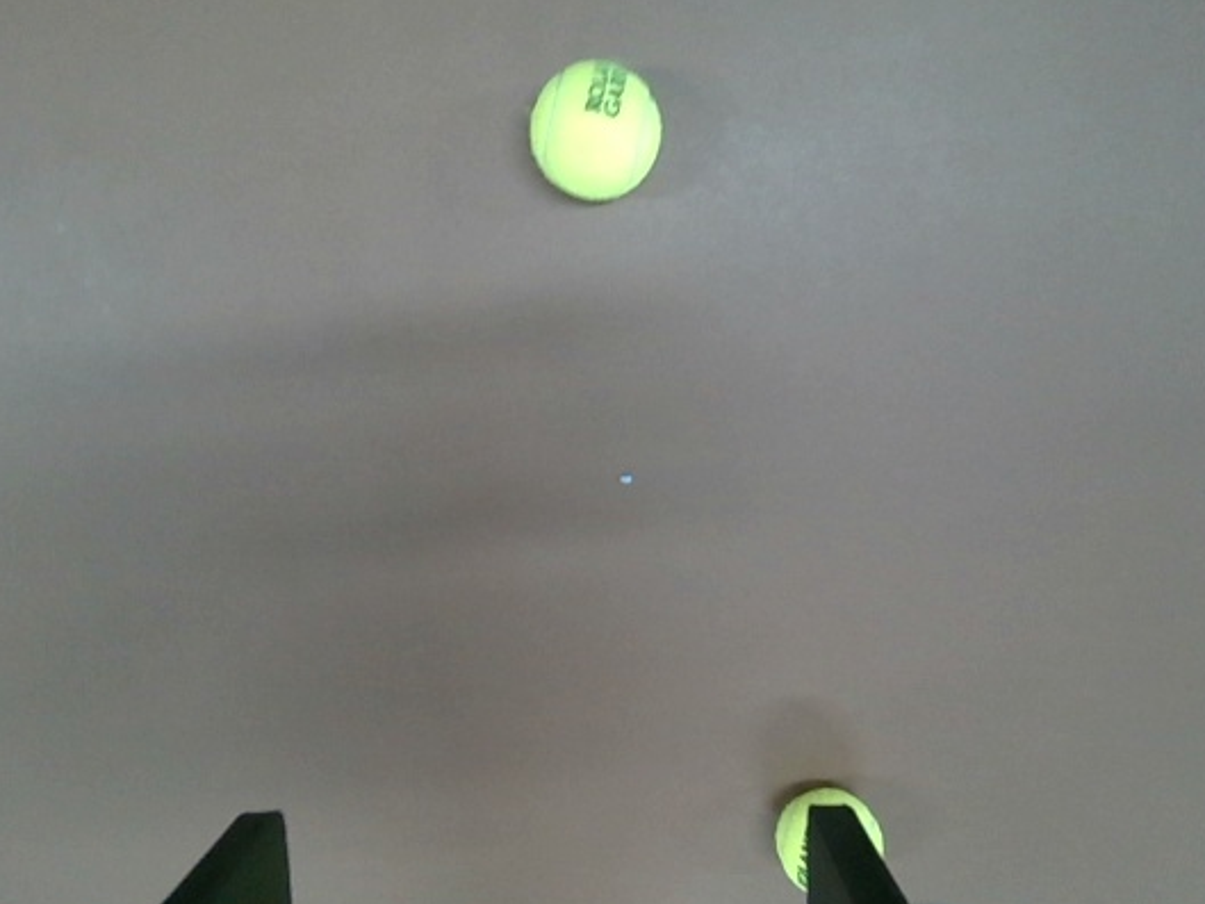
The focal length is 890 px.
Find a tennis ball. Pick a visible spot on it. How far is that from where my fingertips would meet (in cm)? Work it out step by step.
Where the fingertips would meet: at (548, 820), depth ~ 16.4 cm
Tennis ball: at (593, 119), depth ~ 43.2 cm
Ahead = object depth - fingertip depth = 43.2 - 16.4 = 26.8 cm
Right of the fingertips ~ 0.4 cm
Down from the fingertips ~ -24.7 cm
Total distance = sqrt(ahead**2 + right**2 + down**2) = sqrt(26.8**2 + 0.4**2 + (-24.7)**2) = 36.4 cm
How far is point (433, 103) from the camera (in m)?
0.489
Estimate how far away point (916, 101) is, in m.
0.482
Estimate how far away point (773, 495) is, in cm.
54.7
